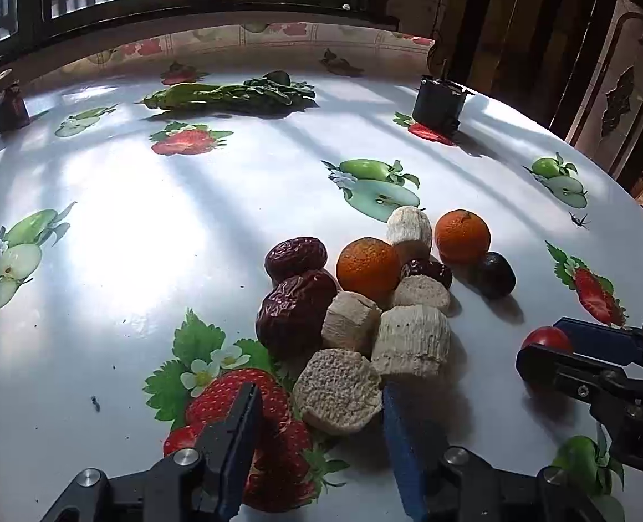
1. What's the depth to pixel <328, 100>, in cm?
39.5 centimeters.
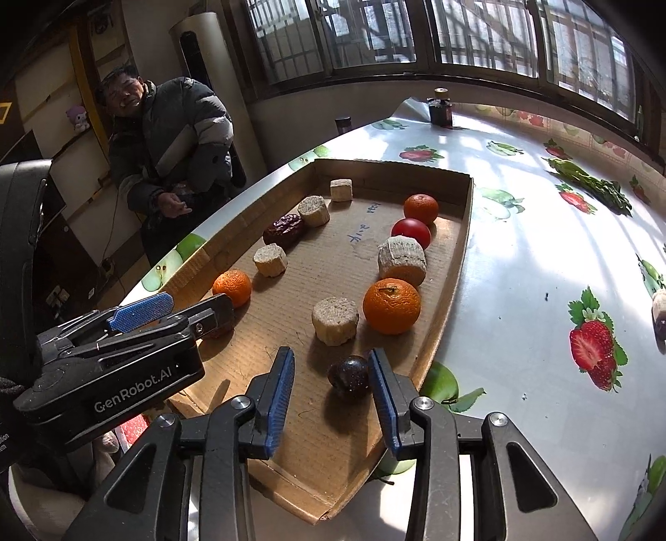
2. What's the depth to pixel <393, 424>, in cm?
7.2 centimeters.
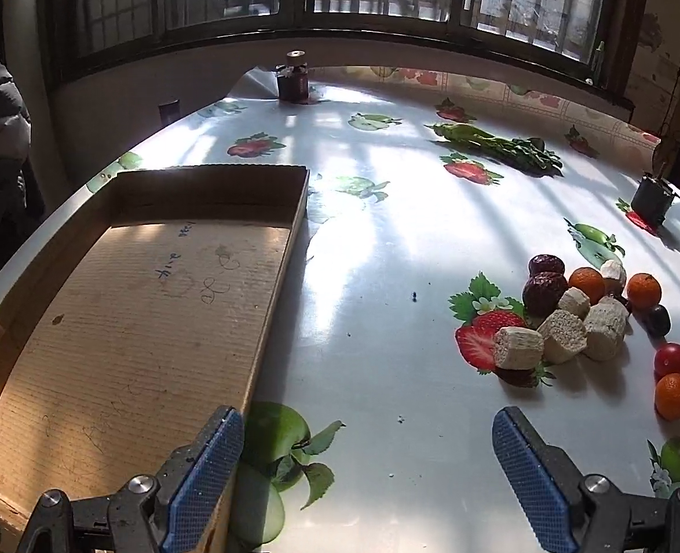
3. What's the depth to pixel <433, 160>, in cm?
40.6 centimeters.
